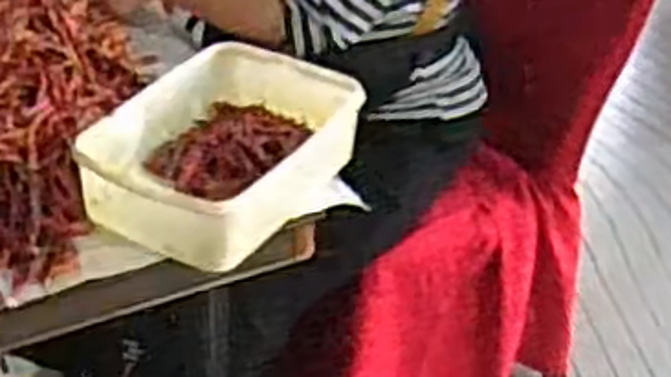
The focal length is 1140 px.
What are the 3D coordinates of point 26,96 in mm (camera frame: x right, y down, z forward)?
(-318, -95, 1150)

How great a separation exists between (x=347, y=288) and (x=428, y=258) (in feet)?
0.409

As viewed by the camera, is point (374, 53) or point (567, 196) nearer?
point (374, 53)

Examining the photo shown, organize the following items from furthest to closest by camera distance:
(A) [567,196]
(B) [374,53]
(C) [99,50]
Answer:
(A) [567,196] > (B) [374,53] > (C) [99,50]

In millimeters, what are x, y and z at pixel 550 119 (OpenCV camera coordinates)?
(325, -106, 1788)

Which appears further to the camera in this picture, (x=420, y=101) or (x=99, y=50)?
(x=420, y=101)

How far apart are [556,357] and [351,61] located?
2.616ft

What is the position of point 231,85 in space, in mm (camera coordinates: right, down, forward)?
(-117, -117, 1283)

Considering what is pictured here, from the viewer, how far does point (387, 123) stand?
1476 millimetres

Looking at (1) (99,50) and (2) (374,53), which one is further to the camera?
(2) (374,53)

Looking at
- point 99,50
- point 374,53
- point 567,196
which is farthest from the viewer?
point 567,196

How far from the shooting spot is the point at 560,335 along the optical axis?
1942 mm

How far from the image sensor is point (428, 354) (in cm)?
168.5

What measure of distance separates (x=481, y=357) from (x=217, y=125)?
2.225 feet

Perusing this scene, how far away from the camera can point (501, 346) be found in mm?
1756

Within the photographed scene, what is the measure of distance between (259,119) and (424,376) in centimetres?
60.9

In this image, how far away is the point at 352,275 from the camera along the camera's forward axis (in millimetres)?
1554

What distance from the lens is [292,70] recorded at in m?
1.272

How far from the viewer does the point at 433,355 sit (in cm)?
168.6

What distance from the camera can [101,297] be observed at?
1071 millimetres

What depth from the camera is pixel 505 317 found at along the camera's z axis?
68.13 inches

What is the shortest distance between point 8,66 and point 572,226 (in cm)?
104.3

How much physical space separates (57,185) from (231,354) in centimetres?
40.9
